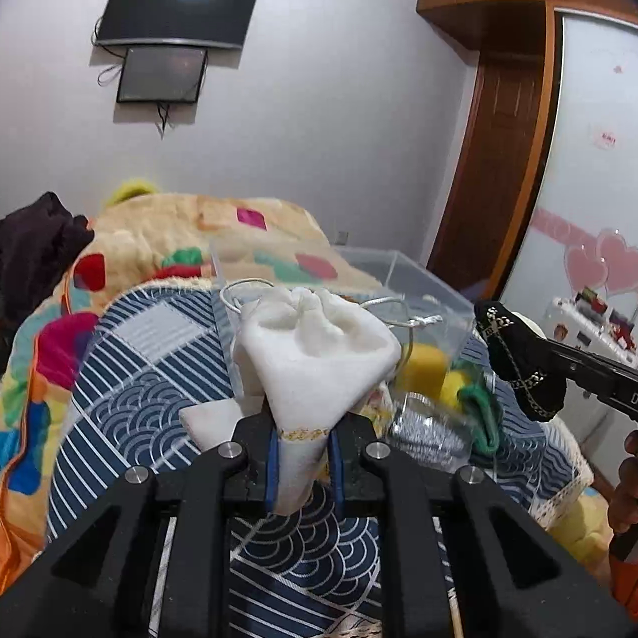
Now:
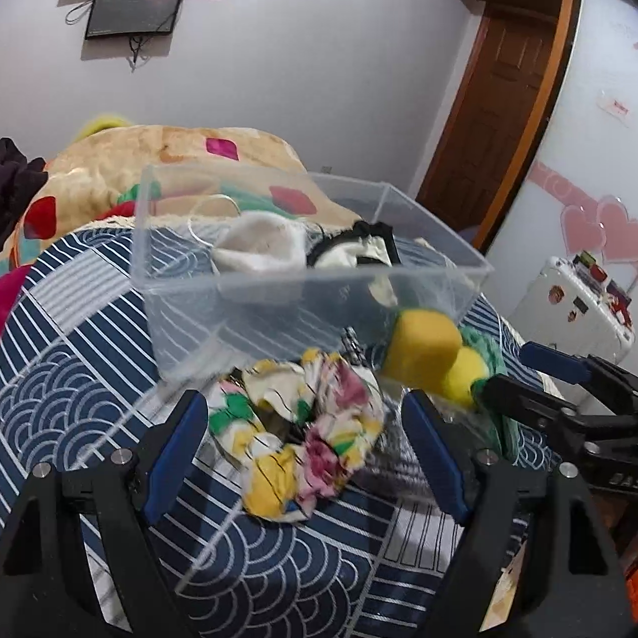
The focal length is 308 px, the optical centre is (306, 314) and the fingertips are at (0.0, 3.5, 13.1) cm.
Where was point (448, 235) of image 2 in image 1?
[446, 292]
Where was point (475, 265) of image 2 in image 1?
[468, 311]
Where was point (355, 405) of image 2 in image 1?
[373, 400]
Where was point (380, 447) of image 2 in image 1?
[392, 430]
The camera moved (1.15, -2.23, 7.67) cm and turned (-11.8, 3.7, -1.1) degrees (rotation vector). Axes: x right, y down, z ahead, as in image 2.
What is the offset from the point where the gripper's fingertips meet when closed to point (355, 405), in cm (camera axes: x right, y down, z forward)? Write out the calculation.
Match in image 1: (373, 400)
Lens distortion: small
Without the rotation = (373, 400) rotated by (11.8, -3.7, 1.1) degrees = (349, 335)
Parallax in y = 335 - 405 = -70 px
Pixels from centre = 335 - 314 = 21 px
Depth = (focal length * move down - pixels from centre * move ahead) / parallax = (308 * (-2.23) - 21 * 7.67) / (-70) = (-686.84 - 161.07) / (-70) = -847.91 / (-70) = 12.1 cm
Right of the camera = (x - centre x) * depth / focal length = (355 - 306) * 12.1 / 308 = 1.9 cm
Down from the camera = (y - centre y) * depth / focal length = (405 - 314) * 12.1 / 308 = 3.6 cm
Offset = (right, down, depth) - fingertips = (1.9, 3.6, 12.1) - (0.0, 3.5, 13.1) = (1.9, 0.1, -1.0) cm
Between the fingers? maybe
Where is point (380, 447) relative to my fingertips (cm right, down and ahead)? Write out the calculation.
Match in image 1: (392, 430)
Lens distortion: noticeable, but triangulation still works here
Without the rotation = (392, 430) rotated by (11.8, -3.7, 1.1) degrees = (365, 362)
Parallax in y = 362 - 447 = -85 px
Pixels from centre = 362 - 314 = 48 px
Depth = (focal length * move down - pixels from centre * move ahead) / parallax = (308 * (-2.23) - 48 * 7.67) / (-85) = (-686.84 - 368.16) / (-85) = -1055 / (-85) = 12.4 cm
Right of the camera: about 3.3 cm
Down from the camera: about 5.9 cm
Offset = (right, down, depth) - fingertips = (3.3, 5.9, 12.4) - (0.0, 3.5, 13.1) = (3.3, 2.4, -0.7) cm
Between the fingers? no
